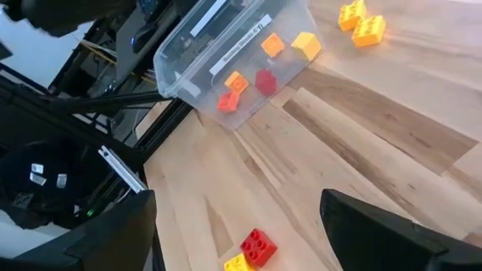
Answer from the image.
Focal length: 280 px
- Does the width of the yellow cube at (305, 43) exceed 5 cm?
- Nope.
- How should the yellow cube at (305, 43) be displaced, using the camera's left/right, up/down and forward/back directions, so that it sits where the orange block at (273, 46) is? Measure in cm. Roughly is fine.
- Left by 5 cm, then down by 1 cm, then back by 1 cm.
